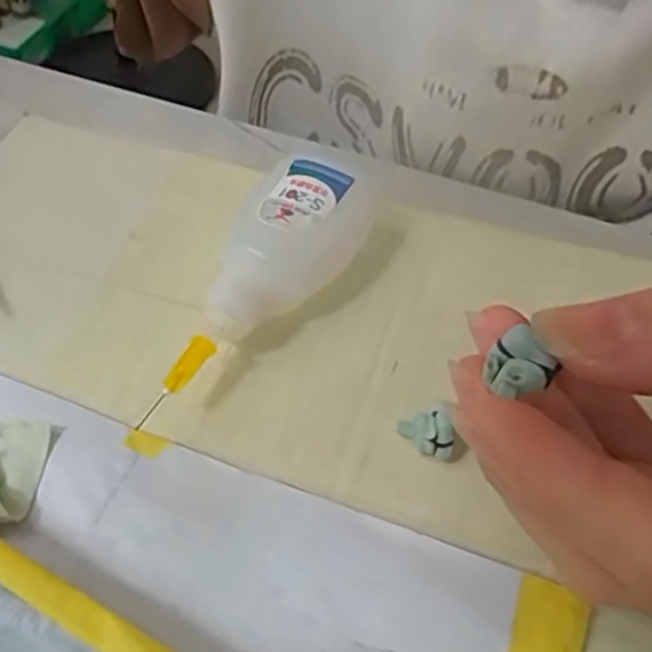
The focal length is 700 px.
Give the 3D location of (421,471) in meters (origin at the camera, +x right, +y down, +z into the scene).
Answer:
(0.024, 0.037, 0.176)

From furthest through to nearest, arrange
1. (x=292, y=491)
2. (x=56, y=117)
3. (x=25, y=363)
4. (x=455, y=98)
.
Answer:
(x=56, y=117)
(x=455, y=98)
(x=25, y=363)
(x=292, y=491)

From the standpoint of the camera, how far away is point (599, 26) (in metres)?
0.208

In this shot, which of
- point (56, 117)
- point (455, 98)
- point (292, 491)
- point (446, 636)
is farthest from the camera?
point (56, 117)

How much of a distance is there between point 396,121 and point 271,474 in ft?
0.489

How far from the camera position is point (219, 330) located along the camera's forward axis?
7.16 inches

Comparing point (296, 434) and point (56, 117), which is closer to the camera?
point (296, 434)

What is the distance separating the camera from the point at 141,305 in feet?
0.678

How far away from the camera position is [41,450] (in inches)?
6.41

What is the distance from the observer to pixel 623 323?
0.404 feet

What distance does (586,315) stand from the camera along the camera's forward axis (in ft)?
0.409

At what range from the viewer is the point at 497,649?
142 mm

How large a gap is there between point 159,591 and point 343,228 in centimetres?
11.4

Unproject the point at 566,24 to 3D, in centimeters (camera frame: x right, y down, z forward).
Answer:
(6.3, -7.8, 21.3)

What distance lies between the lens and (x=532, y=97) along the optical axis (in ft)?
0.738

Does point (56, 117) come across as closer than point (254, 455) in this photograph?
No

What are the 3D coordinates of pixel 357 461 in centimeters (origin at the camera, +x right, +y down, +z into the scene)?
(0.8, 3.5, 17.6)

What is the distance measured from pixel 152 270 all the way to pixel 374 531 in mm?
108

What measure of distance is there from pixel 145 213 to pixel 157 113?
5.8 cm

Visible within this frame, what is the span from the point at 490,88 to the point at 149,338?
12.6cm

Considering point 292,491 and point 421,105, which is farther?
point 421,105

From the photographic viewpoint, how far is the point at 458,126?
0.812 feet

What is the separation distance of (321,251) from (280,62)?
0.116m
